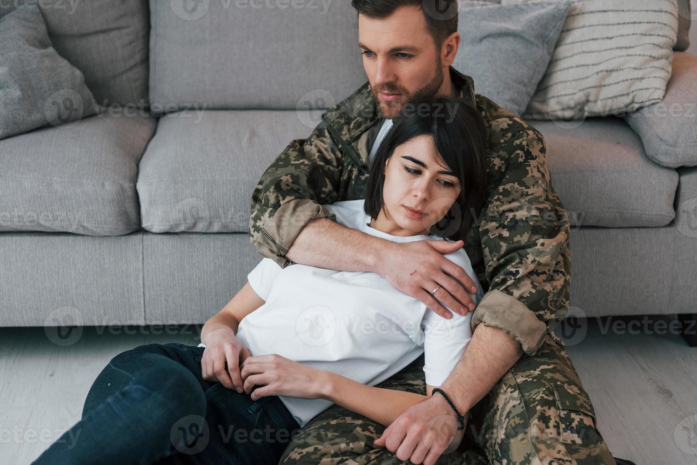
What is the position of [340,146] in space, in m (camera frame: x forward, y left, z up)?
(1.45, 0.02, 0.20)

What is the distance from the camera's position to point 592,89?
1.90m

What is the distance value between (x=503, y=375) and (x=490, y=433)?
0.35 feet

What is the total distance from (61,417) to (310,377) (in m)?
0.81

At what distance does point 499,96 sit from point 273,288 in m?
1.03

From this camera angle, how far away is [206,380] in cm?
118

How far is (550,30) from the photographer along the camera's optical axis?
1.91m

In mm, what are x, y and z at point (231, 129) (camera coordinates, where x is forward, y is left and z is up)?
(1924, 361, 316)

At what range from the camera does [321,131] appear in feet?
4.89

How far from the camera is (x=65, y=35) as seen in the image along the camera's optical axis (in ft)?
6.84

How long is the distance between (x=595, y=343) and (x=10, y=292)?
1687 mm

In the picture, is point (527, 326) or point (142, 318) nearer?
point (527, 326)

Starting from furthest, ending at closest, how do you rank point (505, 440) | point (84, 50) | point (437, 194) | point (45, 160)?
point (84, 50), point (45, 160), point (437, 194), point (505, 440)

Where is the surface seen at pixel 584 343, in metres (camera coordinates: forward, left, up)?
(1.92, -0.73, -0.34)

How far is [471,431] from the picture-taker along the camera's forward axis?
1.16 m

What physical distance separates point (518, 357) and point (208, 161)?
3.23 feet

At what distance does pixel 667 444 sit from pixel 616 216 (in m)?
0.59

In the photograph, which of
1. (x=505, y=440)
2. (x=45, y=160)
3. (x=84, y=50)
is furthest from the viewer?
(x=84, y=50)

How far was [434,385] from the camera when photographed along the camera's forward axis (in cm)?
111

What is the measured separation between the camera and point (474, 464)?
1.08m

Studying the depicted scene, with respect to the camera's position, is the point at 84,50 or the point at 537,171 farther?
the point at 84,50

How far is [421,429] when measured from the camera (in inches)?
40.1

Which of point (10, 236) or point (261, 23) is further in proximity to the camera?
point (261, 23)
